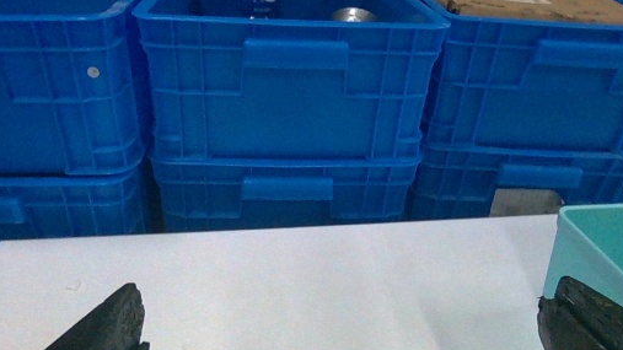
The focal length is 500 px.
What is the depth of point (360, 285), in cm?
47.1
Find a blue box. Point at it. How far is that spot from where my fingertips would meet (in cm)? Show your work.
Where the fingertips would meet: pixel (347, 291), depth ≈ 10.0 cm
Blue box: pixel (302, 85), depth ≈ 51.6 cm
Ahead = object depth - fingertip depth = 51.6 - 10.0 = 41.6 cm
Right of the fingertips ≈ -1.0 cm
Down from the fingertips ≈ -12.0 cm
Total distance = sqrt(ahead^2 + right^2 + down^2) = sqrt(41.6^2 + (-1.0)^2 + (-12.0)^2) = 43.3 cm
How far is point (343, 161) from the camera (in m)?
0.570
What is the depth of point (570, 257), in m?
0.402
